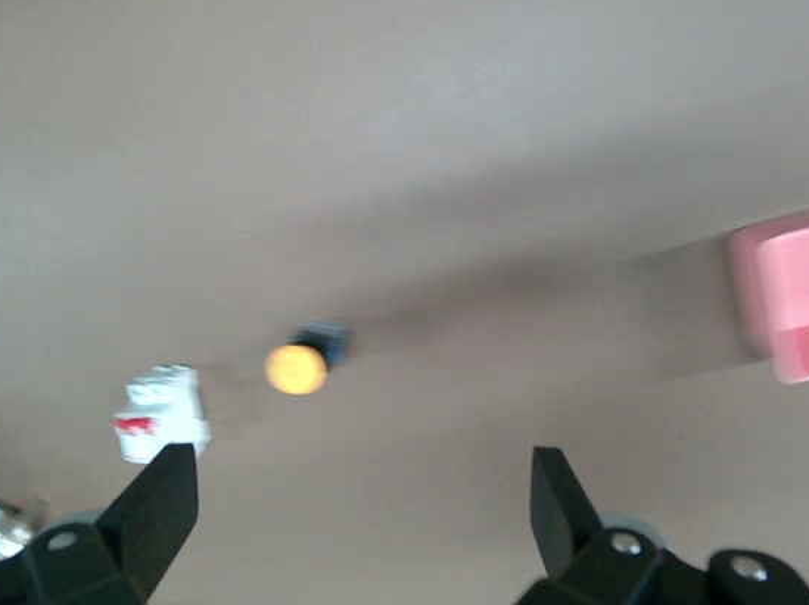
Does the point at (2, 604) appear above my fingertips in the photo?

No

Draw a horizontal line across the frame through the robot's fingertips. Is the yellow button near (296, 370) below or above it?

Above

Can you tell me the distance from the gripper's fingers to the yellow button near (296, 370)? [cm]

Roughly 28.3 centimetres

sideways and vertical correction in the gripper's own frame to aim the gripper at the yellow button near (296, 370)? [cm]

Left: 7.1 centimetres and down: 6.0 centimetres

